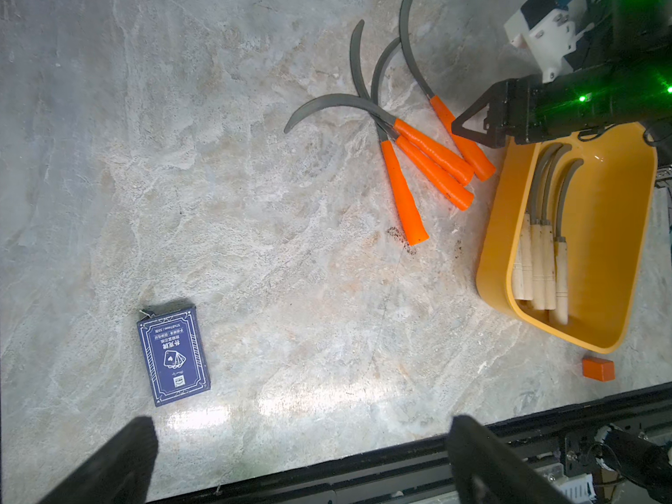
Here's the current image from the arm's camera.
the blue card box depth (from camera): 31.1 cm
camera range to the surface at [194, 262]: 34.1 cm
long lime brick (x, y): Not in frame
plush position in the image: Not found
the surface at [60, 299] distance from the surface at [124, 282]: 6.4 cm
